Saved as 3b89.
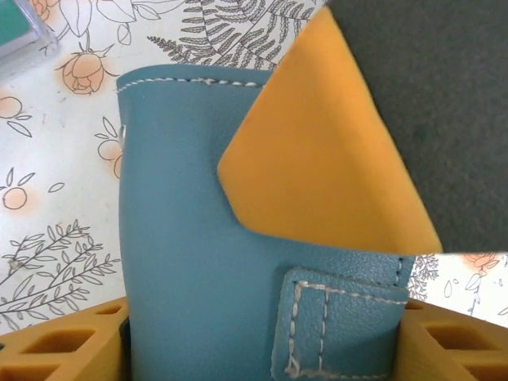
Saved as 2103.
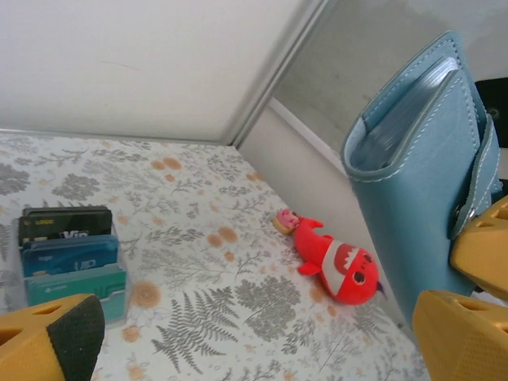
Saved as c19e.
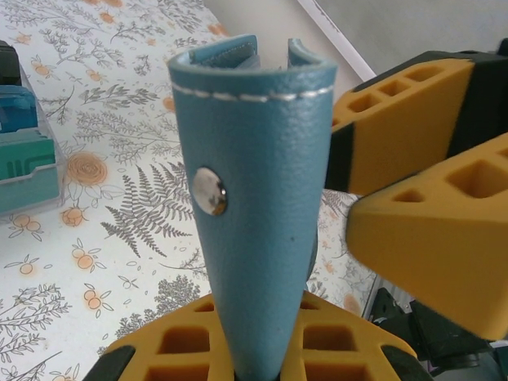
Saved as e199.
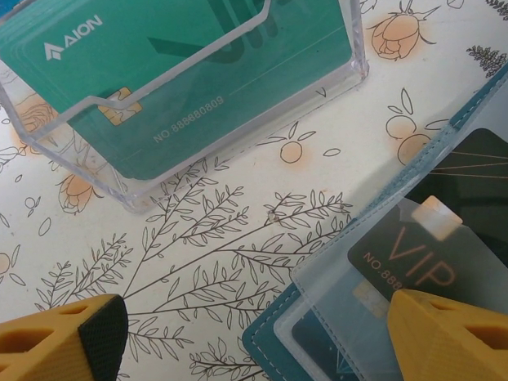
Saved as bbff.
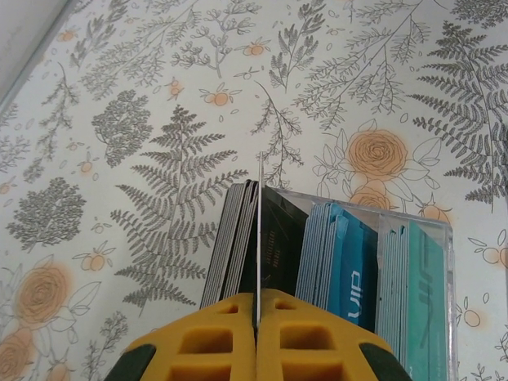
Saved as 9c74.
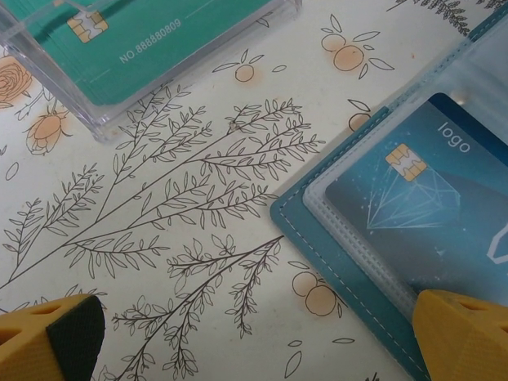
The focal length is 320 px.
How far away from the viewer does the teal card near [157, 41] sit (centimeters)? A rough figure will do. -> ~12 cm.
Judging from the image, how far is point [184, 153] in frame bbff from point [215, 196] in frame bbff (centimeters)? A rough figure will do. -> ~5 cm.
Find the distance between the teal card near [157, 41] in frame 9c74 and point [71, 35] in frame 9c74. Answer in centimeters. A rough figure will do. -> ~3 cm.
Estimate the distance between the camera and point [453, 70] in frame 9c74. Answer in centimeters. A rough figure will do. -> ~12 cm.
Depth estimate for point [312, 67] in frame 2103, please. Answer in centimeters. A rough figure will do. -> ~88 cm.
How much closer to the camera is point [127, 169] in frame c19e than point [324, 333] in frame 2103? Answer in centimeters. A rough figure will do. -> 19 cm.
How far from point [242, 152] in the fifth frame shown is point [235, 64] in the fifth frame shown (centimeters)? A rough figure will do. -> ~9 cm.
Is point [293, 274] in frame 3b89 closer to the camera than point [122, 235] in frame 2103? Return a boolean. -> True
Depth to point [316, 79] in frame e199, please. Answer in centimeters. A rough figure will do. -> ~11 cm.
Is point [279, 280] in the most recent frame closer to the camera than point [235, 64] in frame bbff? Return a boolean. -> True
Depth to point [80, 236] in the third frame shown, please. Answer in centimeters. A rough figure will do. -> ~29 cm.
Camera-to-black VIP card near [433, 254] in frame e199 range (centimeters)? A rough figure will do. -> ~9 cm.
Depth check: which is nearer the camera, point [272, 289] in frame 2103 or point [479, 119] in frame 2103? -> Point [479, 119] in frame 2103.
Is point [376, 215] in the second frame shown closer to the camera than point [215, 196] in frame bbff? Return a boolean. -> True
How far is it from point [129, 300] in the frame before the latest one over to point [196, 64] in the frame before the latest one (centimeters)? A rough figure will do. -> ~20 cm.
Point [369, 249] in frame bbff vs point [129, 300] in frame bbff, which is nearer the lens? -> Point [369, 249] in frame bbff.
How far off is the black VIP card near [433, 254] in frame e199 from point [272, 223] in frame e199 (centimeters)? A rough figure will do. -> ~5 cm.
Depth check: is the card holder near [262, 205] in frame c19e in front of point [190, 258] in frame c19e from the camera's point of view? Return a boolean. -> True
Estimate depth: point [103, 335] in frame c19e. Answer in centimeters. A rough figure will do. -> ~26 cm.
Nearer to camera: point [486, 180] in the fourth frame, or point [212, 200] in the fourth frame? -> Point [486, 180] in the fourth frame.
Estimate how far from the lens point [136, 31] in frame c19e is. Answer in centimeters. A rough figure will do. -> ~49 cm.
